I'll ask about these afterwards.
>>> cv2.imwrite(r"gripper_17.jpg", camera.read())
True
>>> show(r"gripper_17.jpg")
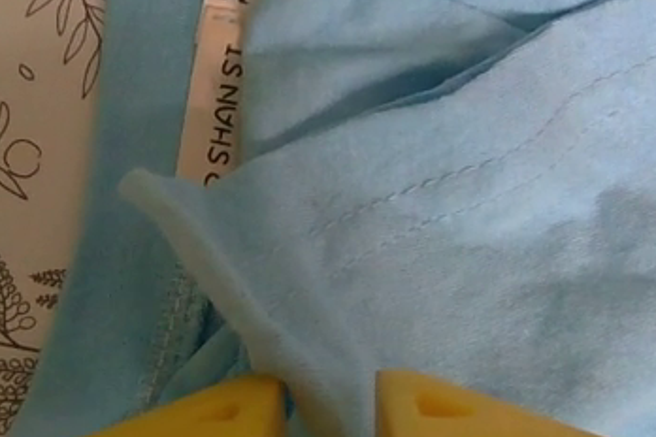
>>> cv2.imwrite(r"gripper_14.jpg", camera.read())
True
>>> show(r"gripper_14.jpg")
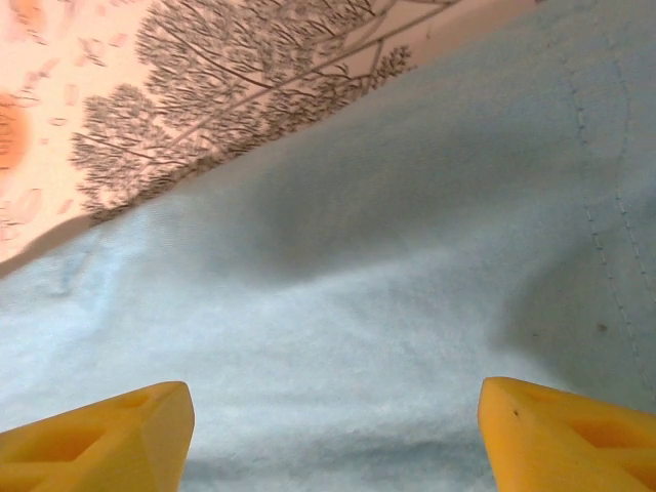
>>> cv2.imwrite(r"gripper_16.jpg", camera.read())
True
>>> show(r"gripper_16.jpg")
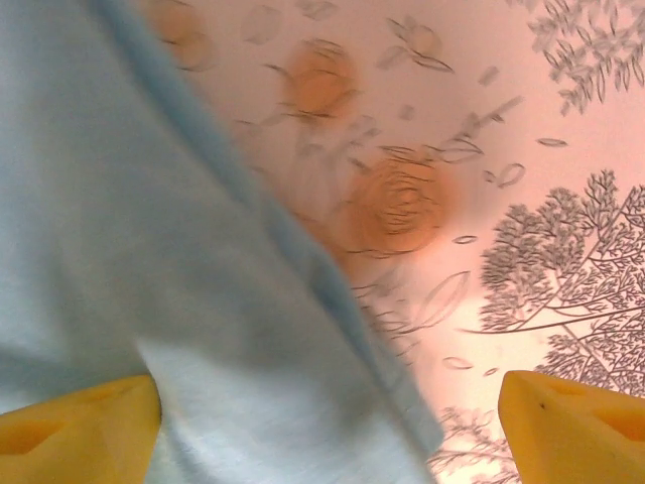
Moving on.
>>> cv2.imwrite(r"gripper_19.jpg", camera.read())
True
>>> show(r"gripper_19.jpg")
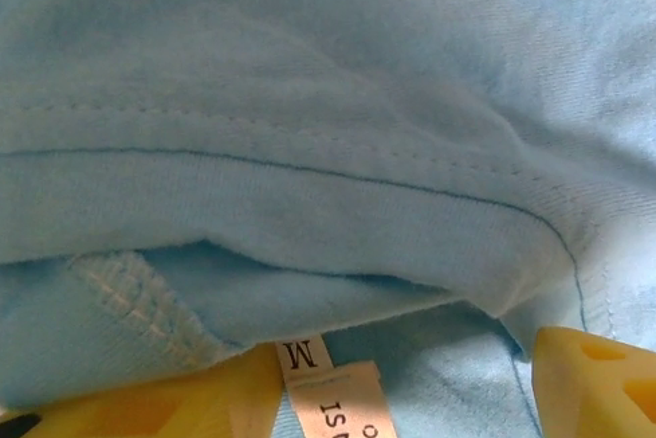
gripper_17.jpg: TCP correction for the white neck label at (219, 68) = left 1.9cm / up 2.7cm
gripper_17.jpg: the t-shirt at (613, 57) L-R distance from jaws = right 5.2cm
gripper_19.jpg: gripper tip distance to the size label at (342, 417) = 2.2cm
